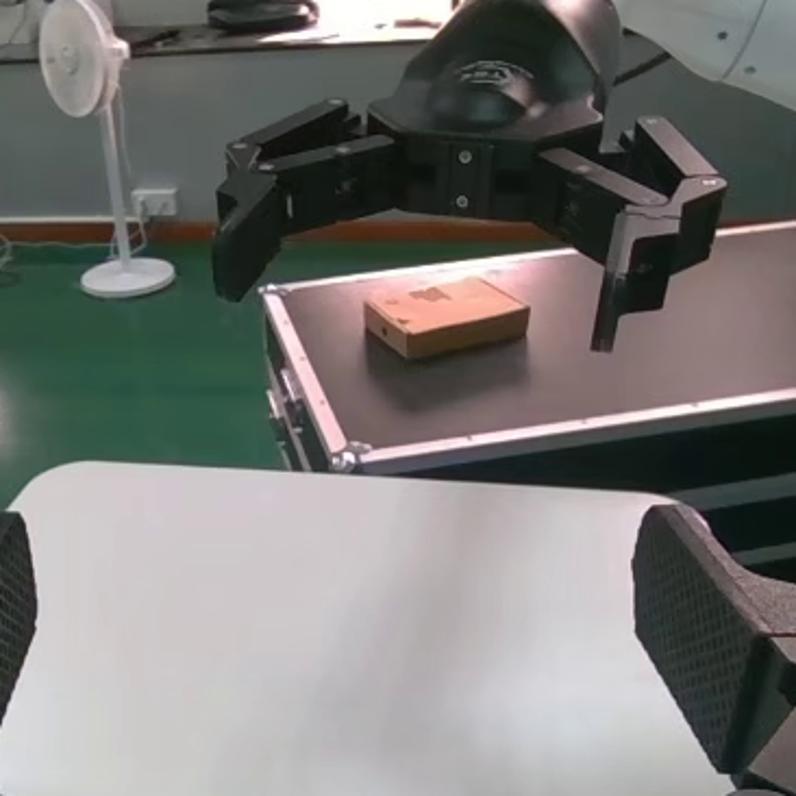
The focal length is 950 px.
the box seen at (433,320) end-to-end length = 27 cm
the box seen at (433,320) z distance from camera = 163 cm
